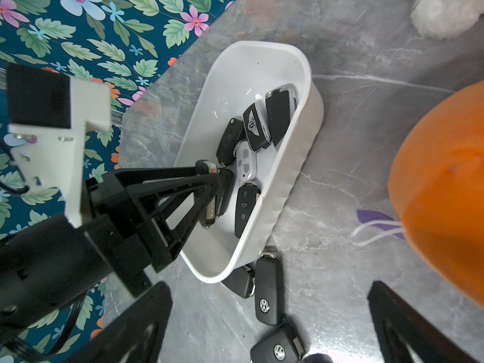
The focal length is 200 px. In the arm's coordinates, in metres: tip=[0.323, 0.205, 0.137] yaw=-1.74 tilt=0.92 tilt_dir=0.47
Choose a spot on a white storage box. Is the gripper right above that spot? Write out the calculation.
White storage box: at (253, 67)
Where the gripper would land: (347, 261)
Offset right in the picture ≈ -0.087 m
Offset up in the picture ≈ 0.218 m
Picture right, in the arm's axes = (cos(yaw), sin(yaw)) = (cos(-1.74), sin(-1.74)) = (-0.168, -0.986)
Picture up, in the arm's axes = (-sin(yaw), cos(yaw)) = (0.986, -0.168)
Move = offset right · picture right + offset up · picture up = -0.087 · (-0.168, -0.986) + 0.218 · (0.986, -0.168) = (0.230, 0.049) m
New position = tip + move = (0.323, 0.205) + (0.230, 0.049) = (0.553, 0.254) m
Distance to move = √(0.230² + 0.049²) = 0.235 m
Lined up (within 0.02 m)? 0.235 ≥ 0.02, so no
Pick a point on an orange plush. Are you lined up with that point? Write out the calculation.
Orange plush: at (467, 180)
Where the gripper would land: (347, 261)
Offset right in the picture ≈ 0.079 m
Offset up in the picture ≈ 0.046 m
Picture right, in the arm's axes = (cos(yaw), sin(yaw)) = (cos(-1.74), sin(-1.74)) = (-0.168, -0.986)
Picture up, in the arm's axes = (-sin(yaw), cos(yaw)) = (0.986, -0.168)
Move = offset right · picture right + offset up · picture up = 0.079 · (-0.168, -0.986) + 0.046 · (0.986, -0.168) = (0.032, -0.086) m
New position = tip + move = (0.323, 0.205) + (0.032, -0.086) = (0.355, 0.119) m
Distance to move = √(0.032² + (-0.086)²) = 0.092 m
Lined up (within 0.02 m)? 0.092 ≥ 0.02, so no
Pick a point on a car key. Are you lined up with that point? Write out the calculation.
Car key: at (267, 267)
Where the gripper would land: (347, 261)
Offset right in the picture ≈ -0.084 m
Offset up in the picture ≈ -0.013 m
Picture right, in the arm's axes = (cos(yaw), sin(yaw)) = (cos(-1.74), sin(-1.74)) = (-0.168, -0.986)
Picture up, in the arm's axes = (-sin(yaw), cos(yaw)) = (0.986, -0.168)
Move = offset right · picture right + offset up · picture up = -0.084 · (-0.168, -0.986) + (-0.013) · (0.986, -0.168) = (0.001, 0.085) m
New position = tip + move = (0.323, 0.205) + (0.001, 0.085) = (0.324, 0.290) m
Distance to move = √(0.001² + 0.085²) = 0.085 m
Lined up (within 0.02 m)? 0.085 ≥ 0.02, so no
